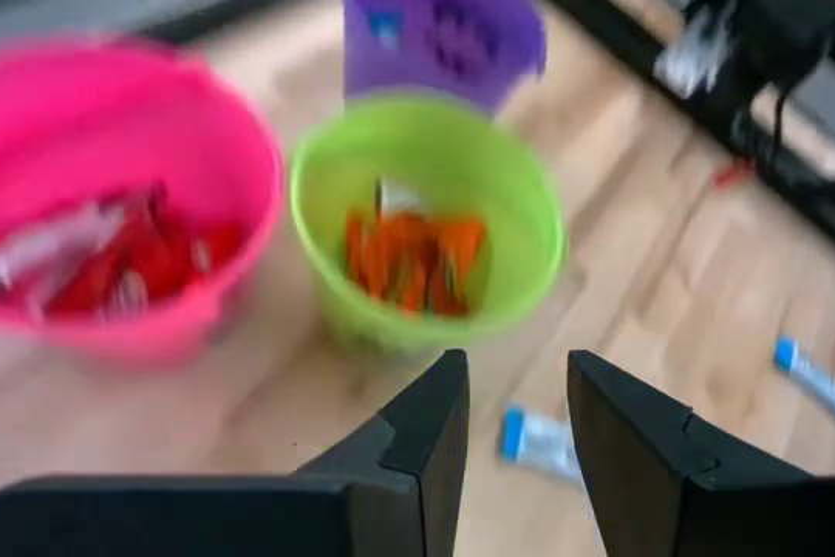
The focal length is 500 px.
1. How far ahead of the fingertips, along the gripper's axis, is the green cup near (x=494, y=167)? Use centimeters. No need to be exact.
23 centimeters
